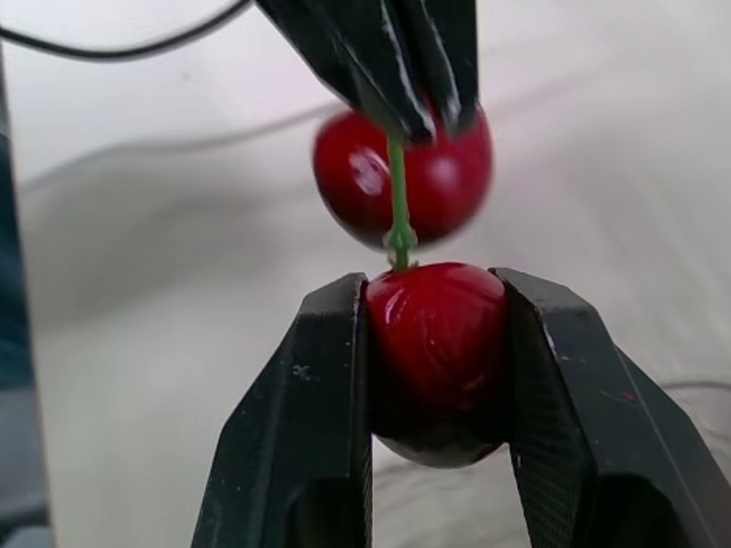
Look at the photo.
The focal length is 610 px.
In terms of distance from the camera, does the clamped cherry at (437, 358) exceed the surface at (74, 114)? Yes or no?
no
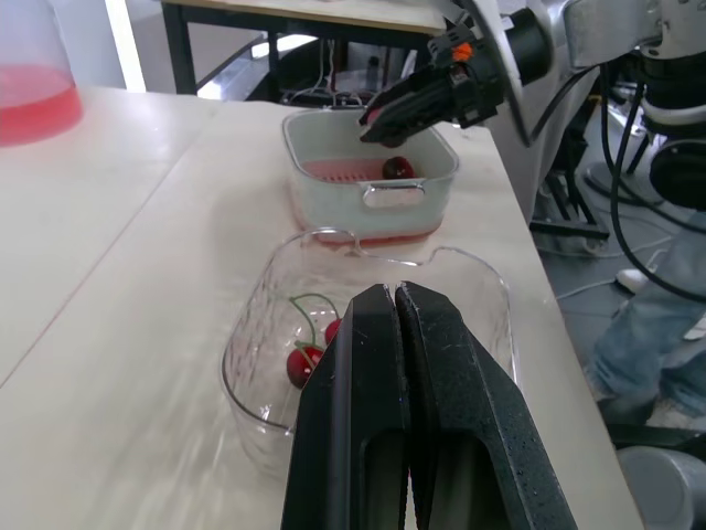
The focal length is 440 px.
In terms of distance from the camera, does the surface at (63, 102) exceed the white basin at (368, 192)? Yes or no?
yes
